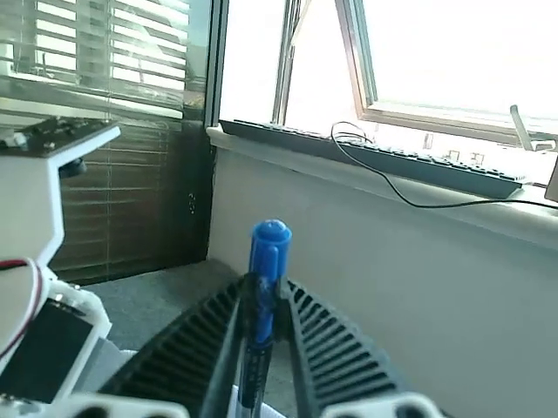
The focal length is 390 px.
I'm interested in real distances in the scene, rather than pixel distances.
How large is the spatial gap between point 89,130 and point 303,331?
11.8 cm

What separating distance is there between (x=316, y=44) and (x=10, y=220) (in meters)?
0.876

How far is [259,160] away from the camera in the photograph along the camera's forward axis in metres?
0.685

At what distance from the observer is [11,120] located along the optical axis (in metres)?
0.572

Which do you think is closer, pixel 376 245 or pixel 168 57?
pixel 376 245

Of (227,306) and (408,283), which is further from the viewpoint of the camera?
(408,283)

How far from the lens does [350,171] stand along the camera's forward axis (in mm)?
519

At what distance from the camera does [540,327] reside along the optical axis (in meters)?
0.414

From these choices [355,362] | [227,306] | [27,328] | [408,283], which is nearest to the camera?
[355,362]

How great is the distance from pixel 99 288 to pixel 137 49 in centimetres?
40.9

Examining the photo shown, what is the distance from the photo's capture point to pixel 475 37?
2.568ft

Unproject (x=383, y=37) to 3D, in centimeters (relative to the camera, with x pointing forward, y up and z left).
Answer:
(92.0, 40.2, -22.1)

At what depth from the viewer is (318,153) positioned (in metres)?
0.546

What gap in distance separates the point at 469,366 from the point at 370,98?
71.4 centimetres

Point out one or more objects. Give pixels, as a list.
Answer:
- blue pen (268,252)

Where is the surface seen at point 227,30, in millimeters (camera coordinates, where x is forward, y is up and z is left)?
(765, 347, 117)

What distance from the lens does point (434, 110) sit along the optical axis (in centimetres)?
89.4

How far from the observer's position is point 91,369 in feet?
0.534
